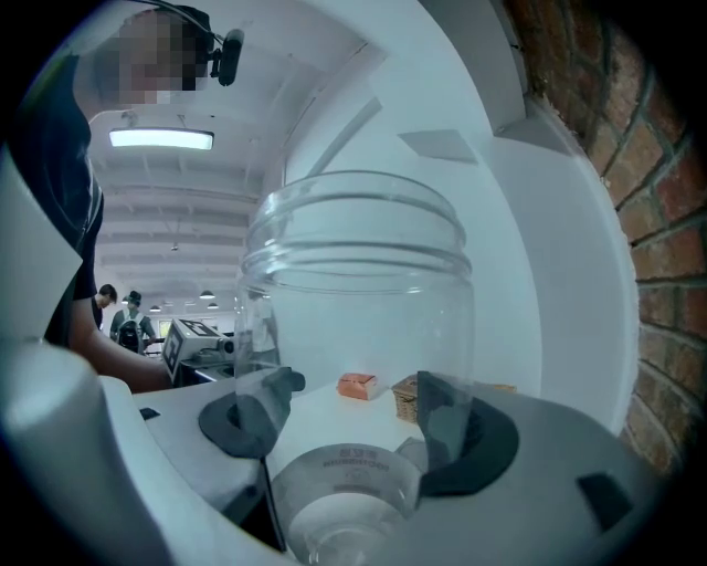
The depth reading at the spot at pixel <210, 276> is 4.20 m.
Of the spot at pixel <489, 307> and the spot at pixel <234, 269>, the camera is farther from the spot at pixel <234, 269>.
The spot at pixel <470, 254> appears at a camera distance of 0.42 m.
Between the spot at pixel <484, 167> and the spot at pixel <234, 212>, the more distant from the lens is the spot at pixel <234, 212>.
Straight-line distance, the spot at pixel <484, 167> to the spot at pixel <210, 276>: 6.16 m.
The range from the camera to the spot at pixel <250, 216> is 3.39 m.
